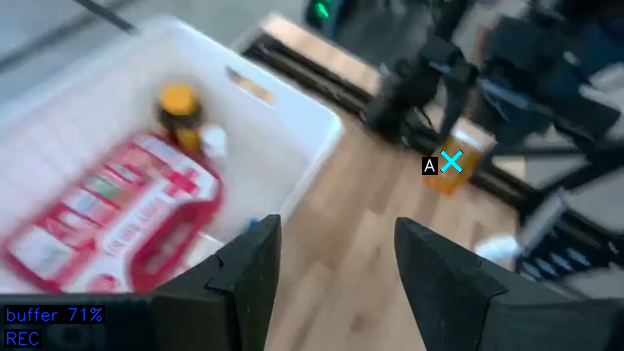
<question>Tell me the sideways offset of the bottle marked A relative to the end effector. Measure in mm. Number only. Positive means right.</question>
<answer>137</answer>
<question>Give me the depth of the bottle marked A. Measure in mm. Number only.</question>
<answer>340</answer>
